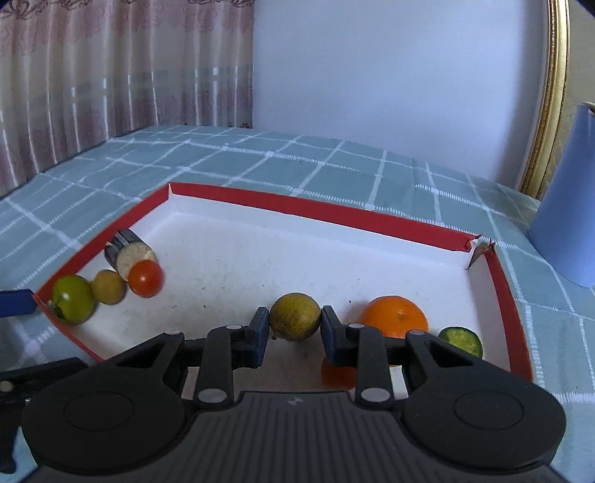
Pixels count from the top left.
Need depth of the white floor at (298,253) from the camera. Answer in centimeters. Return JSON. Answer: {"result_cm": 23.5}
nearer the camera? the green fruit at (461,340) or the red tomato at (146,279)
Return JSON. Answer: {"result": "green fruit"}
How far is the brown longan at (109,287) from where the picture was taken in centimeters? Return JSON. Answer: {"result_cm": 16.3}
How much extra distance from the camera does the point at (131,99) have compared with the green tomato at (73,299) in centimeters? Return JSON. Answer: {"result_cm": 68.6}
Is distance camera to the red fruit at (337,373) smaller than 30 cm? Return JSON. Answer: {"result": true}
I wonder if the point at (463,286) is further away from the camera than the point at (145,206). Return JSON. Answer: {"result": false}
